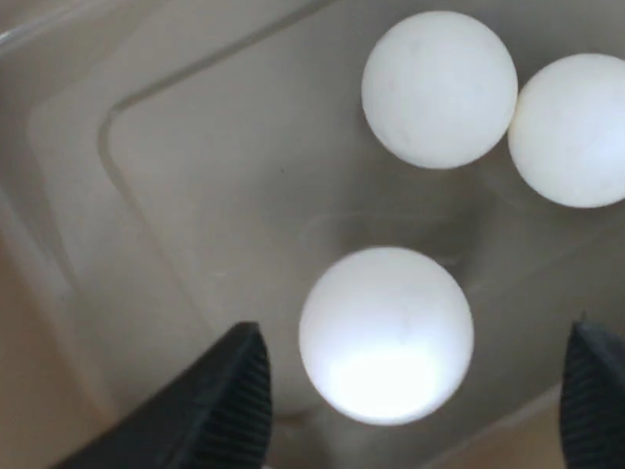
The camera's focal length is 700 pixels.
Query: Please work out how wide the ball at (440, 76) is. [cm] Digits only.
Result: 4
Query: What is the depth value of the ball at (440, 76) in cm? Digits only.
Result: 17
